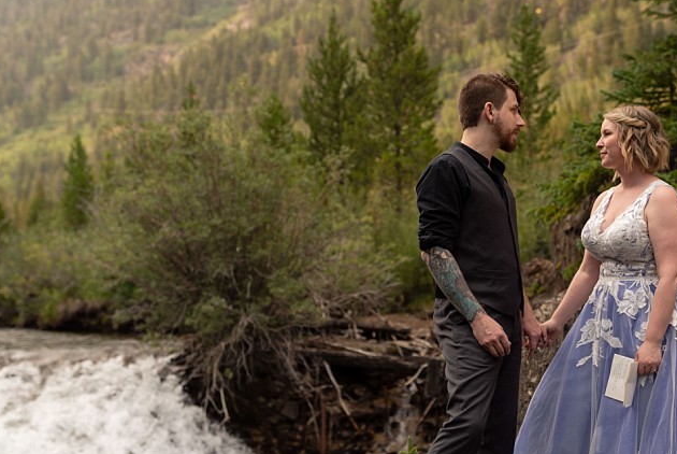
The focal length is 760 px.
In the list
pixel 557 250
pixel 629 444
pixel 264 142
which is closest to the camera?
pixel 629 444

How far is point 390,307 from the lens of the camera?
1535 cm

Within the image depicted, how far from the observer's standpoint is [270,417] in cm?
1028

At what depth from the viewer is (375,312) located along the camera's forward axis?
12157 millimetres

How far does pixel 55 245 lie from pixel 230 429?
32.4 ft

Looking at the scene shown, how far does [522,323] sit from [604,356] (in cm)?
45

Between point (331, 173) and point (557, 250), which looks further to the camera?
point (331, 173)

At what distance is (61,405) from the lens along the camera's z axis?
10.5m

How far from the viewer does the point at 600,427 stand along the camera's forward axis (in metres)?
3.61

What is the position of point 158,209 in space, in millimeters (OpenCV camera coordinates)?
(-2485, -236, 10938)

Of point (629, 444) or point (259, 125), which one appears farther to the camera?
point (259, 125)

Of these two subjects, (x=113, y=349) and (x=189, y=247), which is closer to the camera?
(x=189, y=247)

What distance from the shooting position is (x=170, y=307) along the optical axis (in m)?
10.9

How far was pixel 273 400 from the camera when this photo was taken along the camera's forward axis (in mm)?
10426

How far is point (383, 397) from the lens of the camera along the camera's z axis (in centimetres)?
1032

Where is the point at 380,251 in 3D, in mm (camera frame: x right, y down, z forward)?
(761, 433, 13650)

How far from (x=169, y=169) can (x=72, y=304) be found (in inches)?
382

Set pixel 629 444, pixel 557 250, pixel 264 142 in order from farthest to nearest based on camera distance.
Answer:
pixel 264 142, pixel 557 250, pixel 629 444

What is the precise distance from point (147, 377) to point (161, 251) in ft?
5.94

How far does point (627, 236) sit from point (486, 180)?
77cm

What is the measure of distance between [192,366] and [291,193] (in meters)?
2.85

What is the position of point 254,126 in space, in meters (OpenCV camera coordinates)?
(-1.25, -1.50, 11.73)

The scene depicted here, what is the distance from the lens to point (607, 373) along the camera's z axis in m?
3.72
